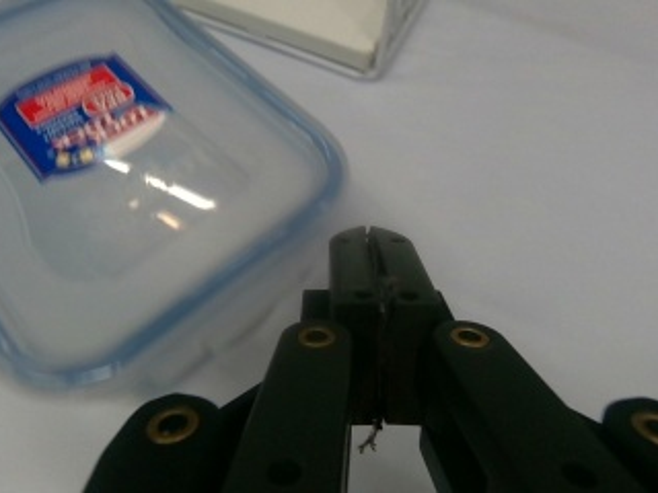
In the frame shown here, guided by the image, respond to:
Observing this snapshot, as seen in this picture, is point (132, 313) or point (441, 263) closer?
point (132, 313)

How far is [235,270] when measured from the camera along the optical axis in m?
0.141

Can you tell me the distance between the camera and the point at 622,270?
0.165m

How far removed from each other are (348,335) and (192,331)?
71 mm

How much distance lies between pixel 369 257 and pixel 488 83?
153mm

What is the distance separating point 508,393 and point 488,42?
21.2 cm

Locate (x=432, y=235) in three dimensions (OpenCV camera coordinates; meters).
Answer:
(0.038, -0.004, 0.165)

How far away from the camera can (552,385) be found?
0.466ft

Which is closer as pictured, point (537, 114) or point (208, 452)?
point (208, 452)

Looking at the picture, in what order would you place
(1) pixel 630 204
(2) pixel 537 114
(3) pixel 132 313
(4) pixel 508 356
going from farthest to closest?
(2) pixel 537 114 → (1) pixel 630 204 → (3) pixel 132 313 → (4) pixel 508 356

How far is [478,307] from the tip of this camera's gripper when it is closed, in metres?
0.061

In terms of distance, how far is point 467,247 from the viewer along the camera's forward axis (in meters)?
0.164

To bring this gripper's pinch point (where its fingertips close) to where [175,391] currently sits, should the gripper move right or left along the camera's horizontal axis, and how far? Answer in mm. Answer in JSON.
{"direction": "left", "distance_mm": 48}

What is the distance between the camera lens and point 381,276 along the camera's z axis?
0.284 ft

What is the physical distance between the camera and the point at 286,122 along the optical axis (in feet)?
0.595

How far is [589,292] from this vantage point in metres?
0.159

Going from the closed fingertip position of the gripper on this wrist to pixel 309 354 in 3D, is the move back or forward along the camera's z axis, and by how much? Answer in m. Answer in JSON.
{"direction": "back", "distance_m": 0.044}

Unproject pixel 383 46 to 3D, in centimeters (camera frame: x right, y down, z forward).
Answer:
(2.4, -8.9, 19.8)

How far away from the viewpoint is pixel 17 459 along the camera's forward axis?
0.120 metres

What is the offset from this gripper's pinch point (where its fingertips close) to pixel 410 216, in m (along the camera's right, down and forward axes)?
(0.023, -0.018, 0.056)

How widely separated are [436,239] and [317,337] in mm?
101

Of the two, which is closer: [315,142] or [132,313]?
[132,313]

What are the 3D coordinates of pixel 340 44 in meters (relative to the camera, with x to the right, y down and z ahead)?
(0.005, -0.087, 0.192)

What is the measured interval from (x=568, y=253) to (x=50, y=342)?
17.2 centimetres

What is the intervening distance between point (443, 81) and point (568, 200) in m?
0.077

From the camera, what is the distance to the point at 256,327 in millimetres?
133

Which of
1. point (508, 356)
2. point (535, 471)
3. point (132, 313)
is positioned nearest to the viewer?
point (535, 471)
